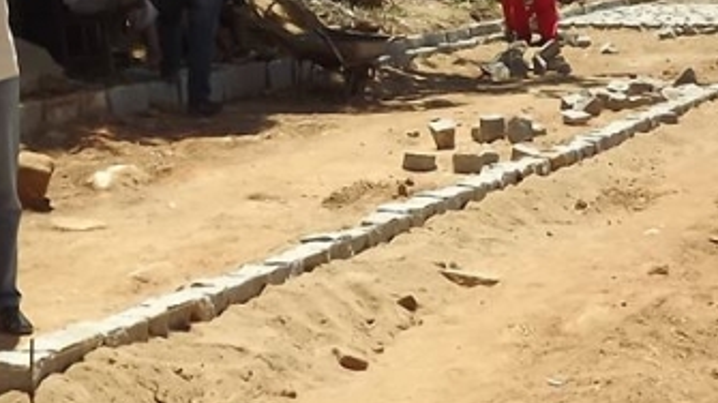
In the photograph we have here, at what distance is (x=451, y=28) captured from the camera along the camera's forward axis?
2173 centimetres

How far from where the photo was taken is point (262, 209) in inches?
423

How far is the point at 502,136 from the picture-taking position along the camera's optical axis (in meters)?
12.9

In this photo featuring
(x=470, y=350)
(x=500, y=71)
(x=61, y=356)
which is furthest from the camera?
(x=500, y=71)

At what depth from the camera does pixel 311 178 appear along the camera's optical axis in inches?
460

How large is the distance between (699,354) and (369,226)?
203cm

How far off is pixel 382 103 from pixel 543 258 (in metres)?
6.16

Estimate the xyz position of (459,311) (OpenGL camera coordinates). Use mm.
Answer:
(411, -450, -8673)

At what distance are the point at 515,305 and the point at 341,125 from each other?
5.77m

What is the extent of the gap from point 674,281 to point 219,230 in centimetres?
230

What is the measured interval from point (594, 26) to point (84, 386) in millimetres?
16316

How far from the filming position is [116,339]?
7.15 metres

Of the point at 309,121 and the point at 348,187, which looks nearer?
the point at 348,187

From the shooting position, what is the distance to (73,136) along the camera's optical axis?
1308cm

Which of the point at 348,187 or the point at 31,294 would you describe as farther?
the point at 348,187

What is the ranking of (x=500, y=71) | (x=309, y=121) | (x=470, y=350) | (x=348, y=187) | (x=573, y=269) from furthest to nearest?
(x=500, y=71) → (x=309, y=121) → (x=348, y=187) → (x=573, y=269) → (x=470, y=350)

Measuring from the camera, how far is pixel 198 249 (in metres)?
9.60

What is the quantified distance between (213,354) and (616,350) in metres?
1.48

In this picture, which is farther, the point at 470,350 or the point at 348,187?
the point at 348,187

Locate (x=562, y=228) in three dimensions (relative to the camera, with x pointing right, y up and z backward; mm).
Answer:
(1005, -131, -10495)

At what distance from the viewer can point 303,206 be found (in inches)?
423

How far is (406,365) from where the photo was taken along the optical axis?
7807 mm

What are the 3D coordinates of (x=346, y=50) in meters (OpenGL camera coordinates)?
(-0.09, 1.12, -15.59)
